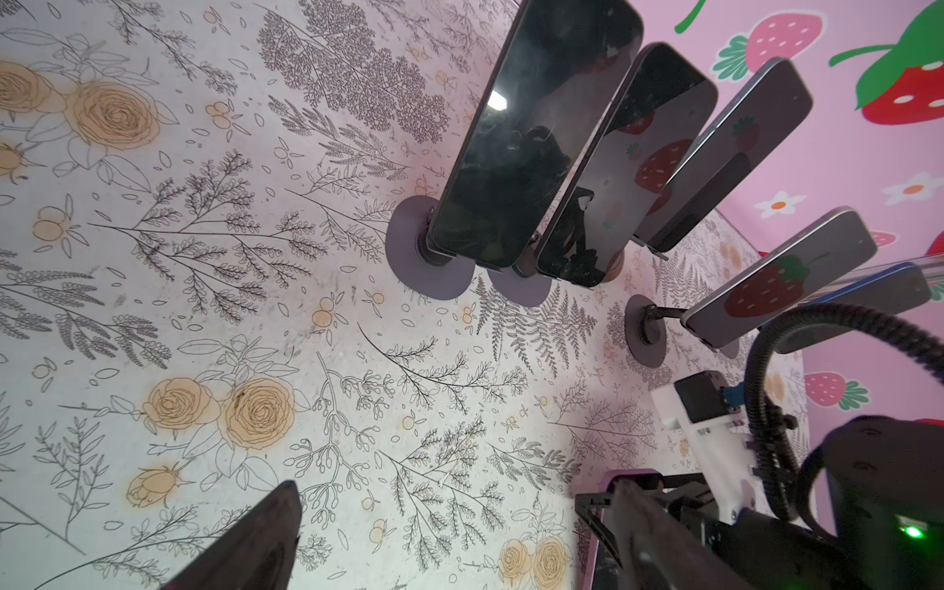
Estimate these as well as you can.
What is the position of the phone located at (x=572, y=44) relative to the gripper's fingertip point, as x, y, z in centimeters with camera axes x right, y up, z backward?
[5.8, 17.6, -7.3]
